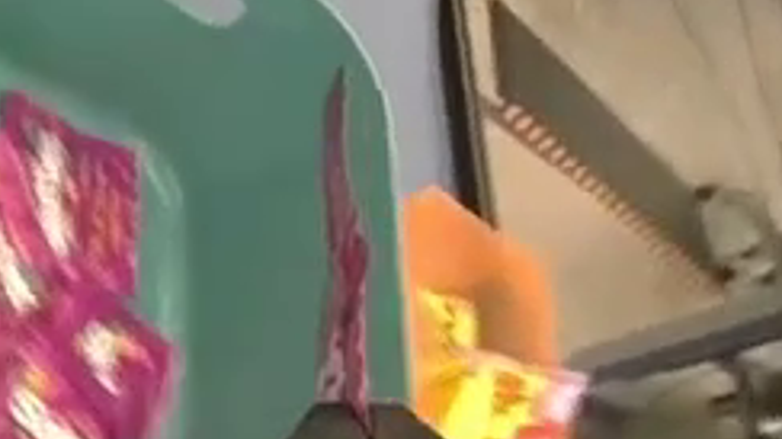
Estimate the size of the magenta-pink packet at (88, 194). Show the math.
Physical size ≈ 8.4 cm
Endpoints: (59, 116), (125, 293)
Apparent size = √((125 − 59)² + (293 − 116)²) = 189 px
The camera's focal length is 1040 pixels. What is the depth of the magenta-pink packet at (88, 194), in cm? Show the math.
Depth = focal length × physical size ÷ apparent size = 1040 × 8.4 ÷ 189 = 46.2 cm
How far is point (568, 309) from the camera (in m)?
2.744
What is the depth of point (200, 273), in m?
0.481
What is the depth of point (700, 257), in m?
3.640
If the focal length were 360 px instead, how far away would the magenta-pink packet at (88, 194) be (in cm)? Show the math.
Depth = focal length × physical size ÷ apparent size = 360 × 8.4 ÷ 189 = 16.0 cm
